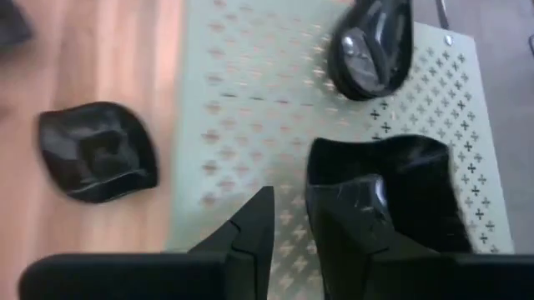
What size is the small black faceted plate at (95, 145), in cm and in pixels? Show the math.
True span ≈ 8.8 cm
Edge pixels: (87, 104), (106, 201)
Apparent span = √((106 - 87)² + (201 - 104)²) = 99 px
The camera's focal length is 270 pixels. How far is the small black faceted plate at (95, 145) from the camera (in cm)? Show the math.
Depth = focal length · true span / apparent span = 270 · 8.8 / 99 = 24.0 cm
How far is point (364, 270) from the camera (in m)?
0.062
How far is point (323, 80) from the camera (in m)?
0.173
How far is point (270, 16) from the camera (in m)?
0.170
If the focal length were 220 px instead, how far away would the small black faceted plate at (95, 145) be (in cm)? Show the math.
Depth = focal length · true span / apparent span = 220 · 8.8 / 99 = 19.6 cm
